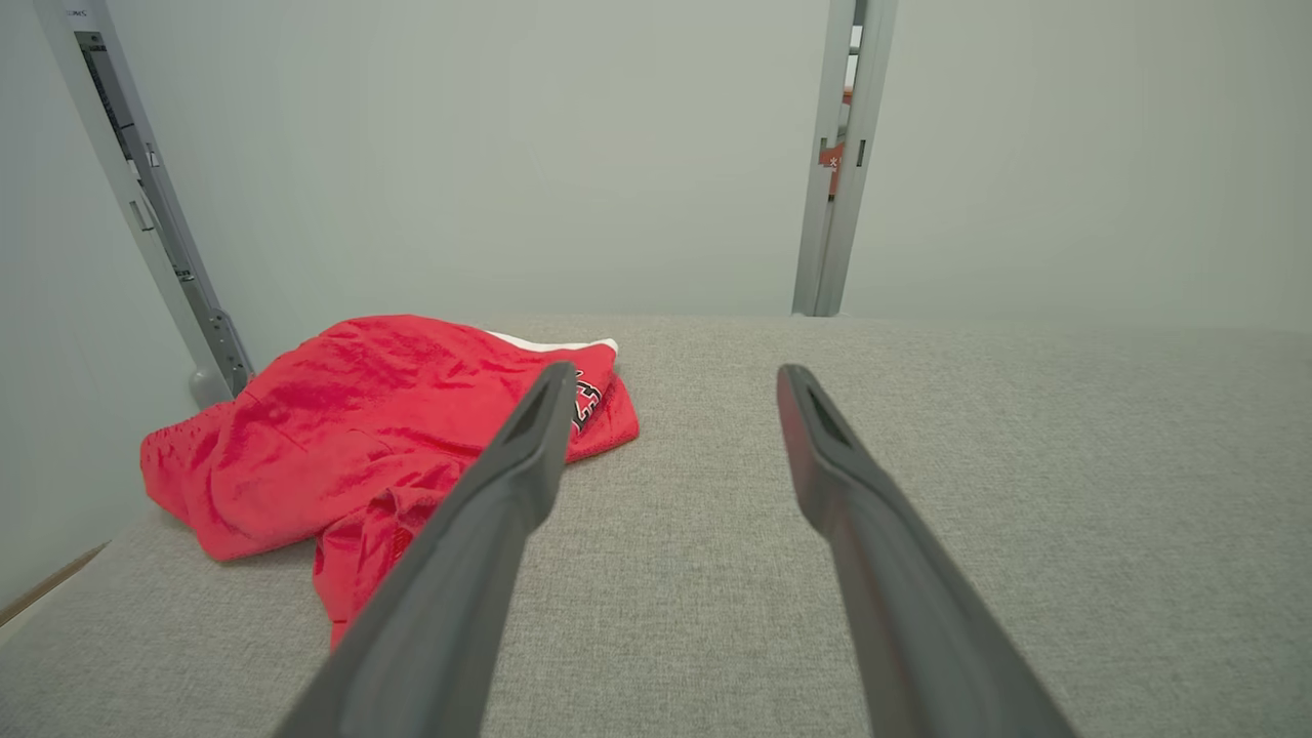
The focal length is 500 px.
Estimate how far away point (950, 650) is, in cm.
5.6
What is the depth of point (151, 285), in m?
0.57
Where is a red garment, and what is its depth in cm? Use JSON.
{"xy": [330, 457], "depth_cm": 25.7}
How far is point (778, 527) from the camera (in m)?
0.26
